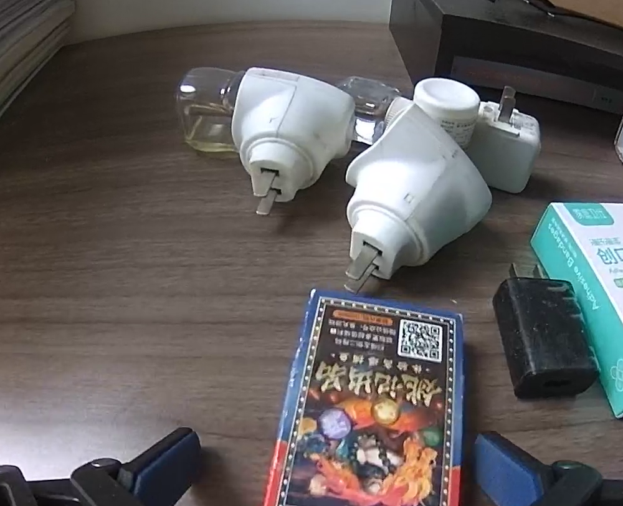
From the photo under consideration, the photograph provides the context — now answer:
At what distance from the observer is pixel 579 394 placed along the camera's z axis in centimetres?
15.8

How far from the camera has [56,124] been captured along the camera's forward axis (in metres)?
0.305

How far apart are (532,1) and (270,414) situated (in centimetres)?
32.9

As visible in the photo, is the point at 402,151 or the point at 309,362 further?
the point at 402,151

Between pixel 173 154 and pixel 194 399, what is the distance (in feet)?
0.527

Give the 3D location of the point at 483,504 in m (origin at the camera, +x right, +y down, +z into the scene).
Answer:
(0.059, 0.084, 0.133)

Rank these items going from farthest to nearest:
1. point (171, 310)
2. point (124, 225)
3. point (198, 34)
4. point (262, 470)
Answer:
point (198, 34) > point (124, 225) > point (171, 310) > point (262, 470)

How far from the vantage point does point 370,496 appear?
119mm

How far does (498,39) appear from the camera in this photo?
254 mm

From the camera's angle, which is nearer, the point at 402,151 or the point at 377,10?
the point at 402,151

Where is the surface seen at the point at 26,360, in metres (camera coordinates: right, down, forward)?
(-0.125, 0.041, 0.170)

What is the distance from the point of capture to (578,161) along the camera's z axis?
0.278m

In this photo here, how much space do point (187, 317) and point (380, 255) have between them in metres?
0.082

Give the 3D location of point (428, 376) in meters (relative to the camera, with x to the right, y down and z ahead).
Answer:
(0.039, 0.041, 0.147)

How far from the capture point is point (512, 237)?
0.221 m

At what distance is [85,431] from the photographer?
15.0 cm

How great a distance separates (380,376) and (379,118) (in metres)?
0.161

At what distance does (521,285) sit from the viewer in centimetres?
17.2

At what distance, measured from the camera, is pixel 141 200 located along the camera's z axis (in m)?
0.238

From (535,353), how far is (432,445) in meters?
0.054

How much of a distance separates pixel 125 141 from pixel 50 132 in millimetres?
78

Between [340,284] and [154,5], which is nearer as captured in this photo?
[340,284]

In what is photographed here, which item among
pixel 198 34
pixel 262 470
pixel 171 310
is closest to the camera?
pixel 262 470
